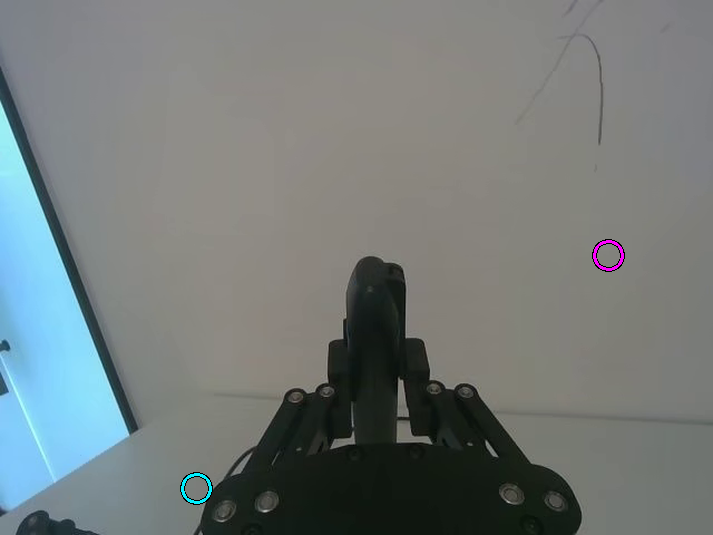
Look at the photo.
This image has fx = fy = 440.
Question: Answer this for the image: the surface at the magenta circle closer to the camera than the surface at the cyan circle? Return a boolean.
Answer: true

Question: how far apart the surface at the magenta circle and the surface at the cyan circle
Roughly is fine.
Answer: 589 millimeters

